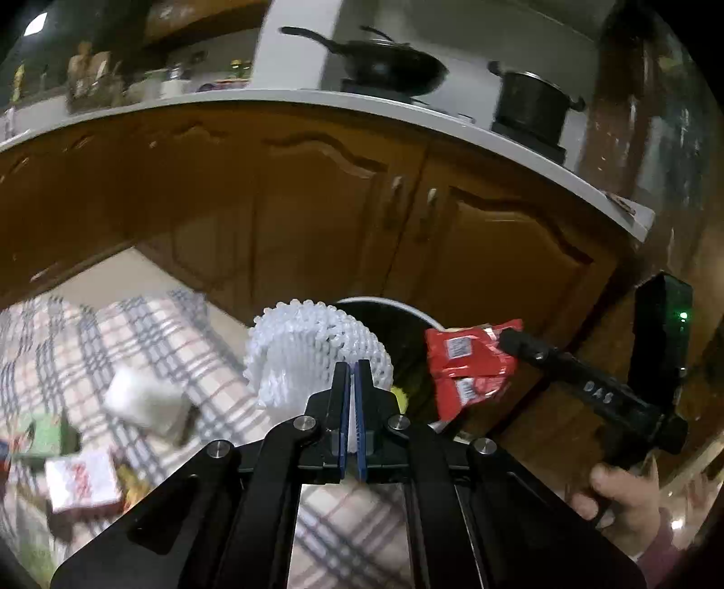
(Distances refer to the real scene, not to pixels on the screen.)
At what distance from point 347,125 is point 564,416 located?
0.828 m

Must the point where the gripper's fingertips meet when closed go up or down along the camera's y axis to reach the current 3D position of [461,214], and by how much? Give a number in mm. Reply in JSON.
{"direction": "up", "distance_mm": 194}

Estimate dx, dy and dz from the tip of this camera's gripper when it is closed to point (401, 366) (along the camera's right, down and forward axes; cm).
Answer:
(8.1, 6.9, 28.4)

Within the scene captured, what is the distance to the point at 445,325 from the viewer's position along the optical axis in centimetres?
61.1

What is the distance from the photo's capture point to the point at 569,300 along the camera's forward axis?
447mm

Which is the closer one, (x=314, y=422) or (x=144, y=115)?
(x=314, y=422)

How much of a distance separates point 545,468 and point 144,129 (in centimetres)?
176.0

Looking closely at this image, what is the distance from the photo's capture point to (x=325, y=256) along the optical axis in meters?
0.661

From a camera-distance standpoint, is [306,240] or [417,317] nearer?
[417,317]

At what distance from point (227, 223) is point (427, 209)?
571mm

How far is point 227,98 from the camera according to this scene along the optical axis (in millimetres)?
536

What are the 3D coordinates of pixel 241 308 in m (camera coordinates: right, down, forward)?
(-0.371, 0.034, 0.921)

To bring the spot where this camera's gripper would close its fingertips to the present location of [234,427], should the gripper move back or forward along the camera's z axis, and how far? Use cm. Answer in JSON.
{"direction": "forward", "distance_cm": 8.5}

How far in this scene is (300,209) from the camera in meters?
0.628

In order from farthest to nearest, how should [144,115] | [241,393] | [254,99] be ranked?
1. [144,115]
2. [254,99]
3. [241,393]

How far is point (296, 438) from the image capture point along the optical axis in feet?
0.234

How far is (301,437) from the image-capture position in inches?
2.83

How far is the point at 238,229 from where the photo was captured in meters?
0.749

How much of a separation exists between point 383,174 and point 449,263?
219 mm

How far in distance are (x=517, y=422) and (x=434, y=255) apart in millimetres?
576

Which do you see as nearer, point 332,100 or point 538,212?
point 538,212

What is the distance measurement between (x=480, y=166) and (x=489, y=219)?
0.101 m

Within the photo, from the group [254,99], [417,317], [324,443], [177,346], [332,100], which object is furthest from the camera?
[254,99]

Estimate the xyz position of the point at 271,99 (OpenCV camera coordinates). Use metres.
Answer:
(-0.172, -0.446, 0.496)

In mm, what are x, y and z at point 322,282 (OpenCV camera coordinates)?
(-66, -39, 706)

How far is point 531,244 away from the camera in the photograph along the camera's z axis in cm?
44.3

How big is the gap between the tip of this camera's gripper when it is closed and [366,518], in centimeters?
14.8
